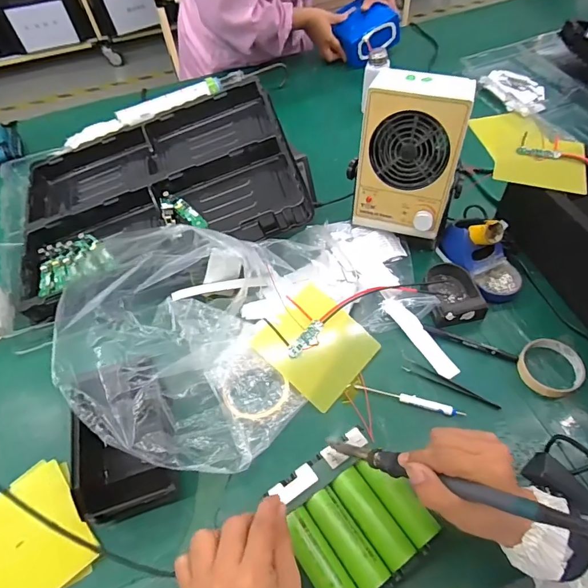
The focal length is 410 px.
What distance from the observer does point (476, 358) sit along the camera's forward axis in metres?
0.56

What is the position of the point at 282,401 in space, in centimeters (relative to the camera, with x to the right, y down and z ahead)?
(-1.4, 14.2, 53.3)

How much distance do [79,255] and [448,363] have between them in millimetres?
598

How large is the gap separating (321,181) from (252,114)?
0.45m

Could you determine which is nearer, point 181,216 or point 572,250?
point 572,250

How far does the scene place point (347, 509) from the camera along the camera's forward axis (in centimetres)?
42.1

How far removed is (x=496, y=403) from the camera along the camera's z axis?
52.2 centimetres

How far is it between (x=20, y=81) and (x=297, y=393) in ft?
8.26

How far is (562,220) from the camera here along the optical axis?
57.2 cm

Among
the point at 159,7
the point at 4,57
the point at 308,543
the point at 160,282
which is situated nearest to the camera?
the point at 308,543

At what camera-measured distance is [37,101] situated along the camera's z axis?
7.503 ft

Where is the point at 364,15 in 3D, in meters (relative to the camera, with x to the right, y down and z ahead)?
(0.167, -0.654, 0.982)

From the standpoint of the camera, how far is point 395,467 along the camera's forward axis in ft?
1.18

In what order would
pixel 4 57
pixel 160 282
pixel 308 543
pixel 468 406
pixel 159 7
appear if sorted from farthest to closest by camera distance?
pixel 4 57, pixel 159 7, pixel 160 282, pixel 468 406, pixel 308 543

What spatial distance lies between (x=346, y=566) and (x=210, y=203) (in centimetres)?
54.7

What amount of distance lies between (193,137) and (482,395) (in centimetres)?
67.1

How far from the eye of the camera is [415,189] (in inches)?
23.94

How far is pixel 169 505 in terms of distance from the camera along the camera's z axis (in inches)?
19.58

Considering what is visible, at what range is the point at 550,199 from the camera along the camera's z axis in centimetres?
58.0

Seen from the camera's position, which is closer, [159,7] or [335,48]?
[335,48]

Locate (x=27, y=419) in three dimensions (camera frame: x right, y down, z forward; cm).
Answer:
(-41.3, 19.6, 64.6)

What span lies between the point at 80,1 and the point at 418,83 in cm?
244.2

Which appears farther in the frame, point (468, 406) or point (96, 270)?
point (96, 270)
